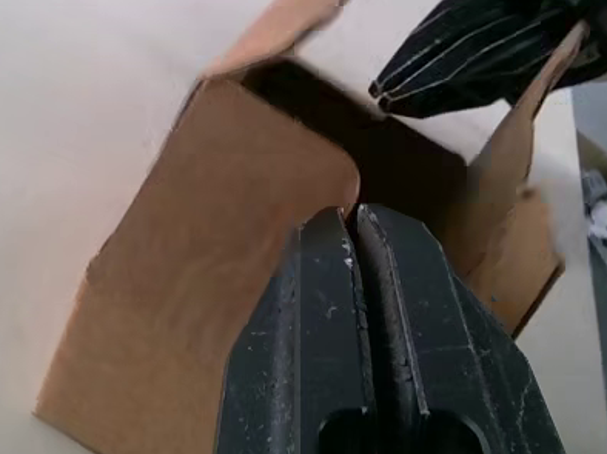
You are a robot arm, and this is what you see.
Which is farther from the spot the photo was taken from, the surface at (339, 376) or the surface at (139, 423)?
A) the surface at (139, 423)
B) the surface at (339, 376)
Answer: A) the surface at (139, 423)
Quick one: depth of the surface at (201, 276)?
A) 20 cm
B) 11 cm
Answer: B) 11 cm
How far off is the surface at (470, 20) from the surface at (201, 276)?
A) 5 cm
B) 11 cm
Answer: B) 11 cm
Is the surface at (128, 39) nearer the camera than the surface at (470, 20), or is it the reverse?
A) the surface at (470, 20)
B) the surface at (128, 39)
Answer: A) the surface at (470, 20)
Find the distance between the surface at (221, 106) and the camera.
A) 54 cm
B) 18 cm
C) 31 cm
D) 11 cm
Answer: D) 11 cm
